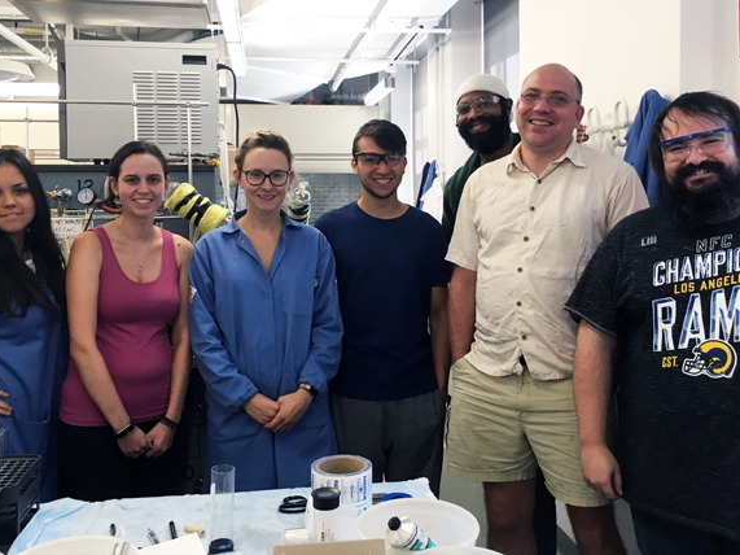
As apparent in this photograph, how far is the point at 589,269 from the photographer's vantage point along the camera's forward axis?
1579mm

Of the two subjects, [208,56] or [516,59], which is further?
[516,59]

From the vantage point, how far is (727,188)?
4.55 feet

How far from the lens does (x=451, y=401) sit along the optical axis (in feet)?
6.66

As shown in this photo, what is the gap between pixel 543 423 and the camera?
5.65 feet

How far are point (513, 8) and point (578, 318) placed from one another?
3666 millimetres

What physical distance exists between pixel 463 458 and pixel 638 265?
2.49 feet

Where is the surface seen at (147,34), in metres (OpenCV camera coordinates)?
(-2.27, -2.48, 6.40)

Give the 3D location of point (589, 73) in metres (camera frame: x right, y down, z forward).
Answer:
(0.93, -0.86, 2.62)

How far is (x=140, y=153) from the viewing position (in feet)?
6.46

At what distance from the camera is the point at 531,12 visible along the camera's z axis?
3.15 m

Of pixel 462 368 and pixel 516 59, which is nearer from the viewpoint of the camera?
pixel 462 368

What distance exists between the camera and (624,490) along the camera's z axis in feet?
5.08

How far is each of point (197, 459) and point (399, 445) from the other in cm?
94

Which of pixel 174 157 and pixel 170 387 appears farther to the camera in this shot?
pixel 174 157

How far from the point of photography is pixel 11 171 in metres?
1.81

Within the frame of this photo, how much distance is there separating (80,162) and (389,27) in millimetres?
2956

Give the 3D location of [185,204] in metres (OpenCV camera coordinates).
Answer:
(-0.72, -0.29, 2.45)

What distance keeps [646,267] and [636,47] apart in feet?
3.84

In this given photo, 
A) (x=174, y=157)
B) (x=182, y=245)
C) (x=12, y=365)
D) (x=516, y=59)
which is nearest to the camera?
(x=12, y=365)

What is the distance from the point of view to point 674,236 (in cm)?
145

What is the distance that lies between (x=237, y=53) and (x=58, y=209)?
8.36 feet

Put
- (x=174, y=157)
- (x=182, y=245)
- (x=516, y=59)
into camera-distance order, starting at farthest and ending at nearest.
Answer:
(x=516, y=59) > (x=174, y=157) > (x=182, y=245)
